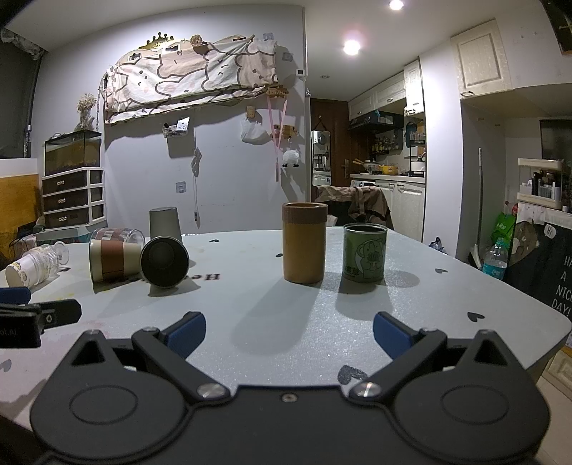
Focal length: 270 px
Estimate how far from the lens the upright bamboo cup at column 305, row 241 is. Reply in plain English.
As far as I can tell, the upright bamboo cup at column 305, row 241 is 406 millimeters from the camera.
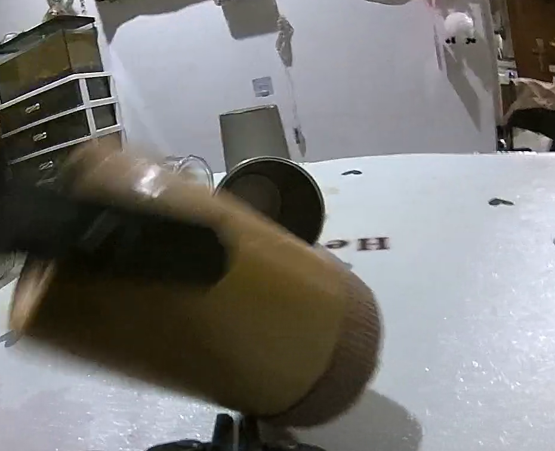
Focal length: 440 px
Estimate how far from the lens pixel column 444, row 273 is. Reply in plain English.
As far as I can tell, pixel column 444, row 273 is 288 millimeters from the camera.
